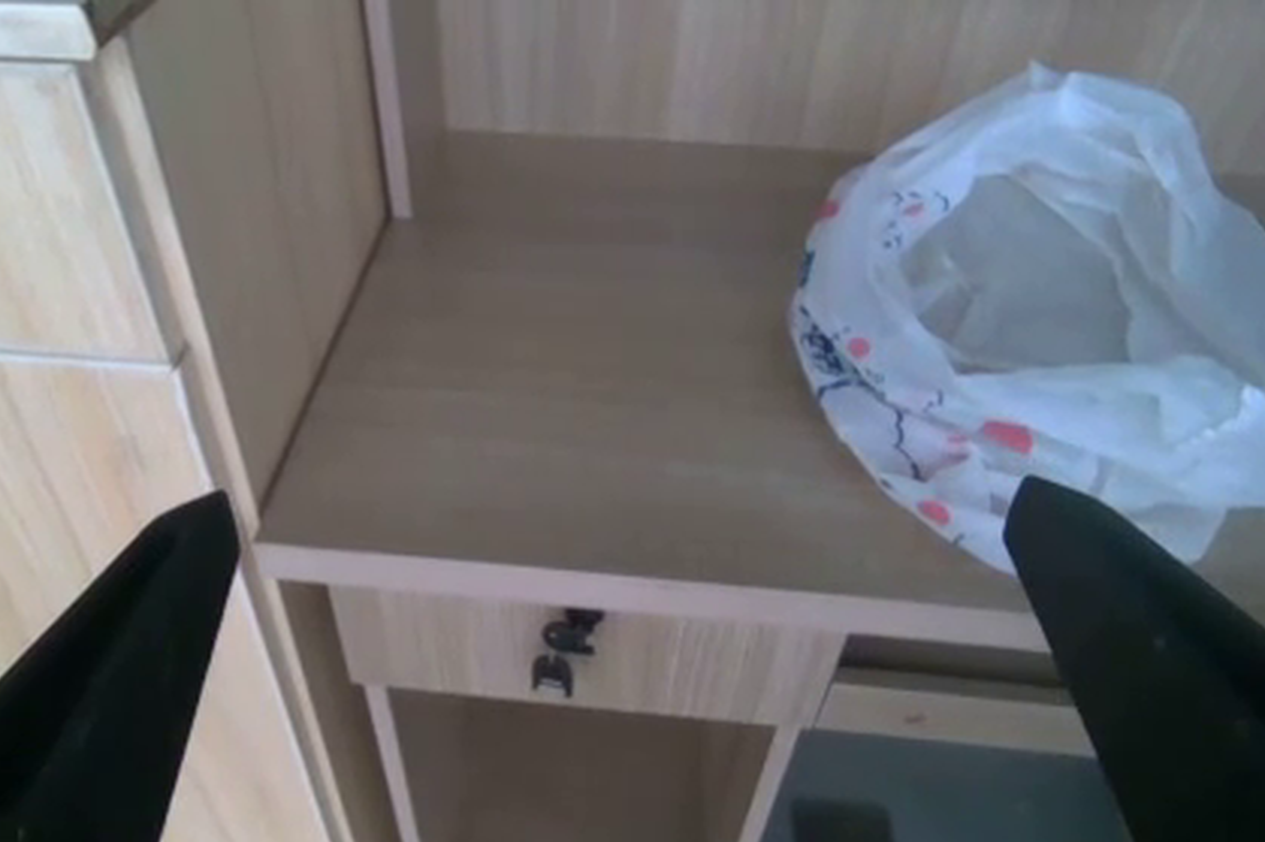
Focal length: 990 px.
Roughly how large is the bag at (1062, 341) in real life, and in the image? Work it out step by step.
Physical size ~ 28.5 cm
Opposite edges: (924, 127), (1201, 556)
Size in the image = sqrt((1201 - 924)**2 + (556 - 127)**2) = 511 px
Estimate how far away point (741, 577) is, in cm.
48.7
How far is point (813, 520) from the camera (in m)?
0.51
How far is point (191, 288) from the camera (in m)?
0.41
